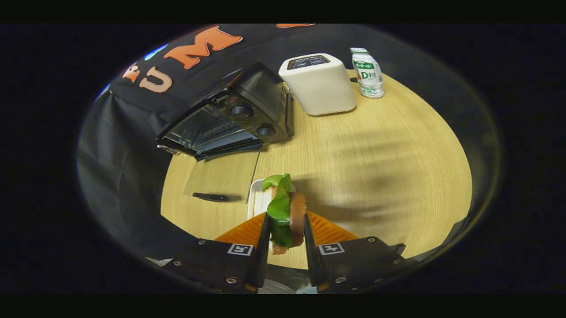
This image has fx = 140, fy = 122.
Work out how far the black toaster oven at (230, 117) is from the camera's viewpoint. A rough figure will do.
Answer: ~23 centimeters.
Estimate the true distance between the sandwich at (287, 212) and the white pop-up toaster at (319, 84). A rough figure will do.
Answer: ~25 centimeters.
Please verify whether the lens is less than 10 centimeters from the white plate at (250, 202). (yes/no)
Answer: No.
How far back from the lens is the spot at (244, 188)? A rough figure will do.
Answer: ~33 centimeters.
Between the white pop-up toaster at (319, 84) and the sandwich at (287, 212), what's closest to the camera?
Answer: The sandwich.
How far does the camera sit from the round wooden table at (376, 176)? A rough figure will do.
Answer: ~22 centimeters.
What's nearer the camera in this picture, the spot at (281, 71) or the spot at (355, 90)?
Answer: The spot at (281, 71).
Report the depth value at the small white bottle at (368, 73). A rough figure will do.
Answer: ~21 centimeters.
